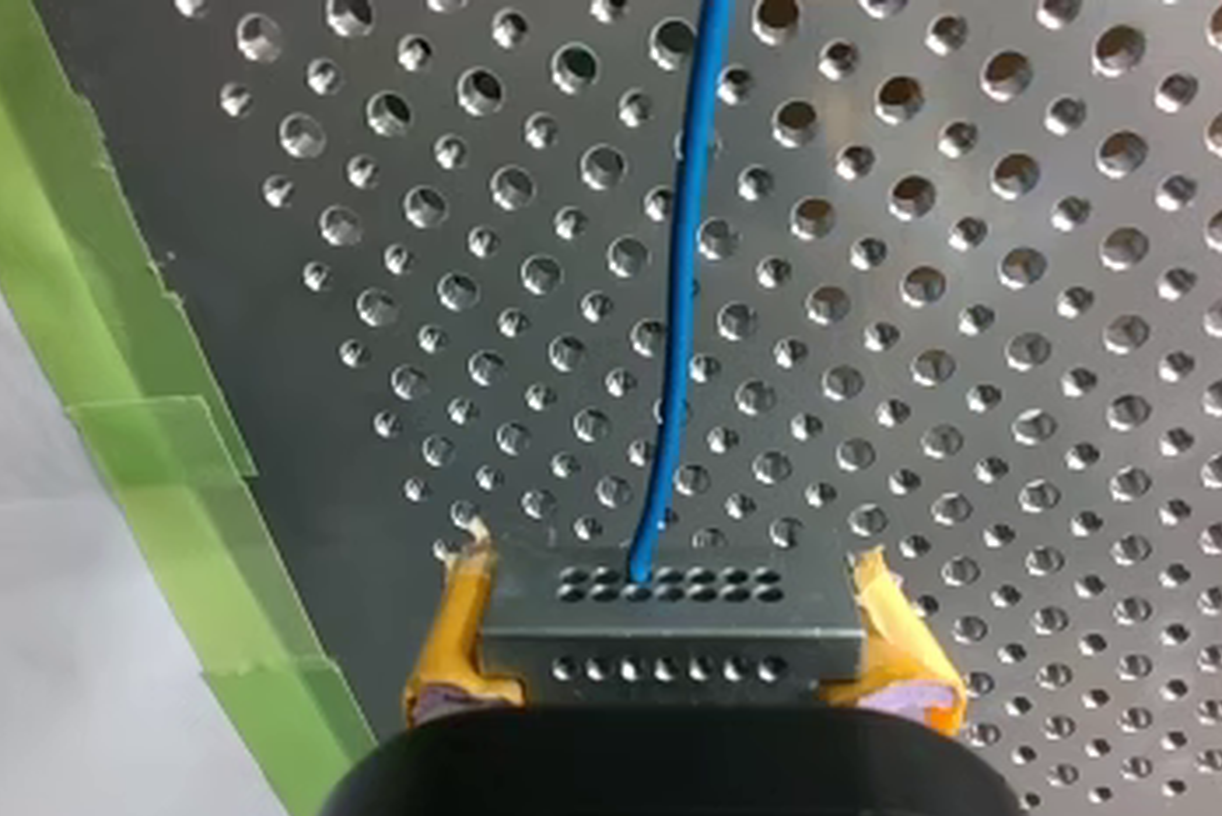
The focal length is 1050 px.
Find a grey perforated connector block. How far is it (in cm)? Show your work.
Position in the image: (740, 632)
Edge pixels: (485, 620), (863, 635)
Size in the image = sqrt((863 - 485)**2 + (635 - 620)**2) = 378 px
Real size ~ 4.0 cm
Distance = focal length * real size / size in the image = 1050 * 4.0 / 378 = 11.1 cm
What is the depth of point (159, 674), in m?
0.32
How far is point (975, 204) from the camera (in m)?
0.21
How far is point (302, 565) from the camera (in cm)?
28.8
